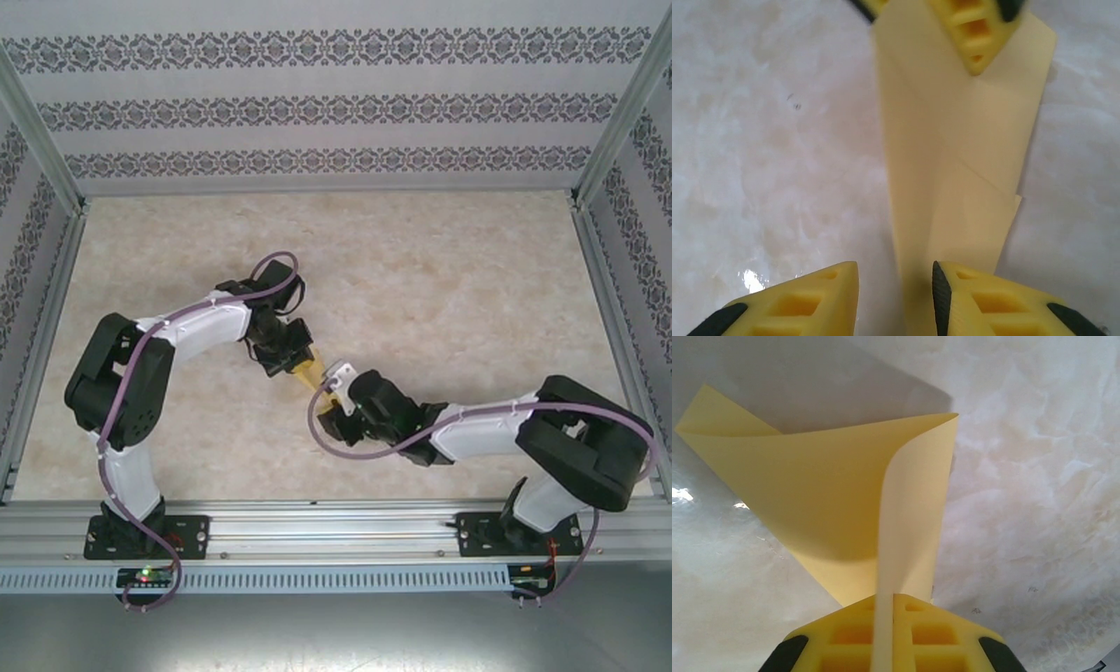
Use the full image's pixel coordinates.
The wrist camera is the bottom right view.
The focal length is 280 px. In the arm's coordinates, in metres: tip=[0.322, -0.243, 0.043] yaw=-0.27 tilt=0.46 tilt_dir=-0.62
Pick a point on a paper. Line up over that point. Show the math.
Paper: at (826, 490)
Where the gripper would land: (872, 566)
Error right in the picture ≈ -0.012 m
Error up in the picture ≈ 0.035 m
Picture right, in the arm's axes = (cos(yaw), sin(yaw)) = (cos(-0.27), sin(-0.27)) = (0.964, -0.267)
Picture up, in the arm's axes = (-sin(yaw), cos(yaw)) = (0.267, 0.964)
Move = error right × picture right + error up × picture up = -0.012 × (0.964, -0.267) + 0.035 × (0.267, 0.964) = (-0.002, 0.037) m
New position = tip + move = (0.322, -0.243) + (-0.002, 0.037) = (0.320, -0.206) m
Length of the move = √((-0.002)² + 0.037²) = 0.037 m
Lined up before moving (within 0.02 m)? 0.037 ≥ 0.02, so no
